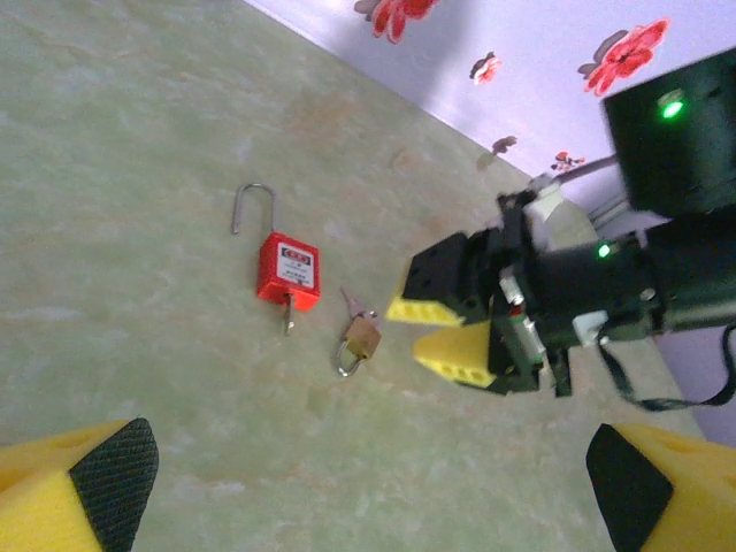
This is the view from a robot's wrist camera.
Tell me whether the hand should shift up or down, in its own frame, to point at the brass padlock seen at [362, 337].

down

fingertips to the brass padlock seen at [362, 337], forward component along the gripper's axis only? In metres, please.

0.205

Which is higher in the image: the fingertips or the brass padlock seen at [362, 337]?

the brass padlock seen at [362, 337]

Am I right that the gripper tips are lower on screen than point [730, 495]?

no

